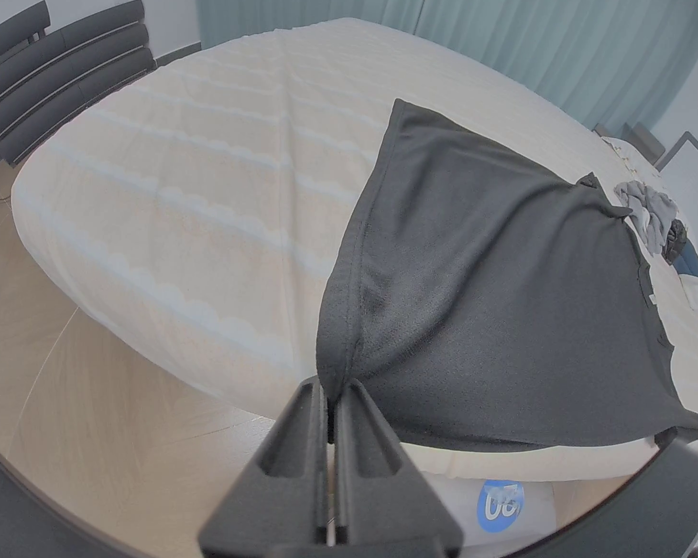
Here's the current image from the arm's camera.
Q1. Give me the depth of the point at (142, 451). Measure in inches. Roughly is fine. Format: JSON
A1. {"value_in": 15}

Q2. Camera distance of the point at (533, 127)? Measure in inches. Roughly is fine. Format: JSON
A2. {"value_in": 19}

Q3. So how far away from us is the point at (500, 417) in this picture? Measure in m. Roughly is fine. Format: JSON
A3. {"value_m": 0.14}

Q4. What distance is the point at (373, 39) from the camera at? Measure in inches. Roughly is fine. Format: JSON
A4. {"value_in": 24}

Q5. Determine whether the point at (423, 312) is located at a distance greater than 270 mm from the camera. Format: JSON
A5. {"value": false}

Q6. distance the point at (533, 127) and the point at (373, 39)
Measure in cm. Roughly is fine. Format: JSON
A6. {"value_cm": 58}

